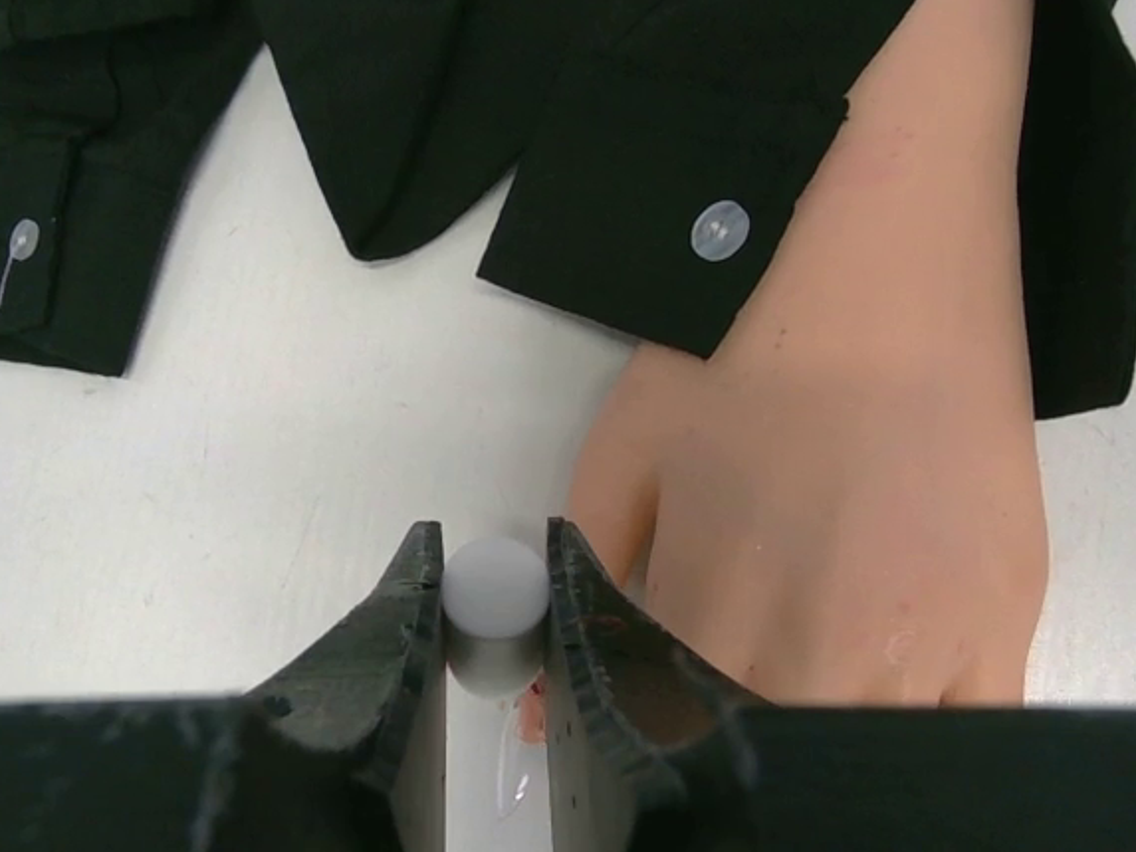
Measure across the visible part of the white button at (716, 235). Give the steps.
Real size ≈ 1.1 cm
Endpoints: (698, 254), (743, 209)
Size in the image = √((743 − 698)² + (254 − 209)²) = 64 px
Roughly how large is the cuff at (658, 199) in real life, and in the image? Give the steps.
Real size ≈ 4.9 cm
Endpoints: (610, 326), (702, 86)
Size in the image = √((702 − 610)² + (326 − 86)²) = 257 px
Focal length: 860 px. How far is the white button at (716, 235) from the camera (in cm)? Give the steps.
Distance = focal length × real size / size in the image = 860 × 1.1 / 64 = 14.8 cm
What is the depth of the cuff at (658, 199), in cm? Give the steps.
Distance = focal length × real size / size in the image = 860 × 4.9 / 257 = 16.4 cm
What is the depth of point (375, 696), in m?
0.076
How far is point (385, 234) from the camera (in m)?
0.211
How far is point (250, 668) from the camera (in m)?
0.205
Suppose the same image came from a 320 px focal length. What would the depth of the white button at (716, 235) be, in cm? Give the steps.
Distance = focal length × real size / size in the image = 320 × 1.1 / 64 = 5.5 cm
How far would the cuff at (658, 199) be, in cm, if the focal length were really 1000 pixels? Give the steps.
Distance = focal length × real size / size in the image = 1000 × 4.9 / 257 = 19.1 cm
